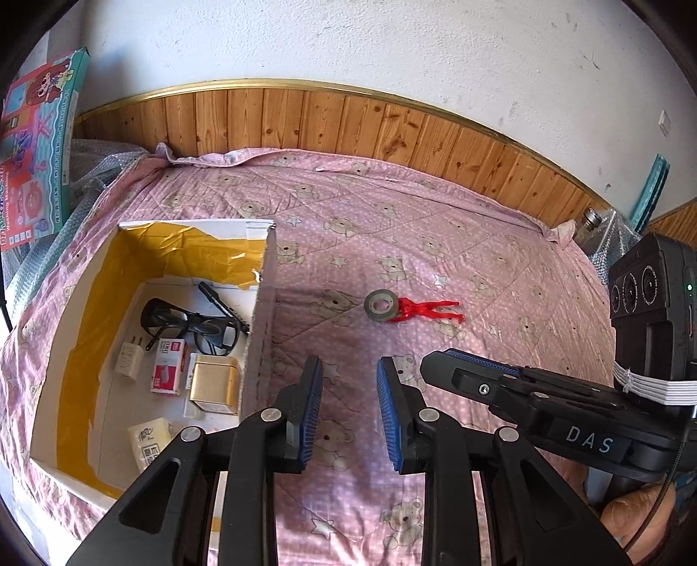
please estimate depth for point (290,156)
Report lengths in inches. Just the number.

22.6

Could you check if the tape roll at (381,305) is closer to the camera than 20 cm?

No.

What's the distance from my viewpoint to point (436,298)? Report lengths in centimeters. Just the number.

42.1

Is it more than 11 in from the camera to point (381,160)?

Yes.

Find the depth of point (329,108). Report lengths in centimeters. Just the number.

49.3

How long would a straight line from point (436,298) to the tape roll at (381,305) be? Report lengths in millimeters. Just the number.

102

